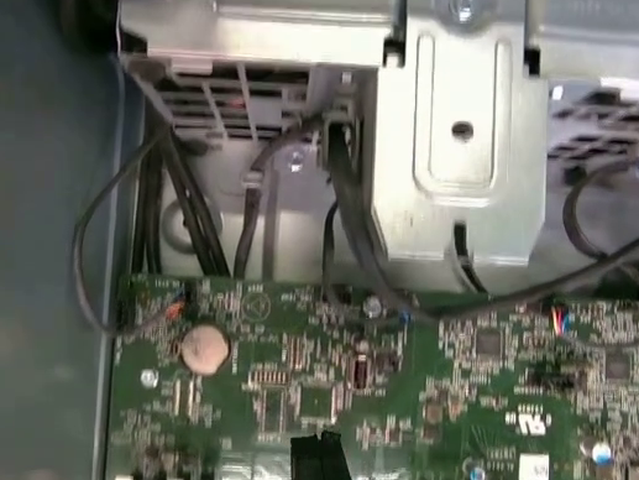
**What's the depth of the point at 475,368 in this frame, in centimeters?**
about 21.6 cm

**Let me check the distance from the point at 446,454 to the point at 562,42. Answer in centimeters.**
about 16.4 cm

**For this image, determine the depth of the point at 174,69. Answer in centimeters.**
about 14.4 cm

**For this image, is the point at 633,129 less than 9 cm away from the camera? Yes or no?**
no

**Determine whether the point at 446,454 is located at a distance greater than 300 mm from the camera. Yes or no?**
no

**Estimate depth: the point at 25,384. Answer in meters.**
about 0.140 m

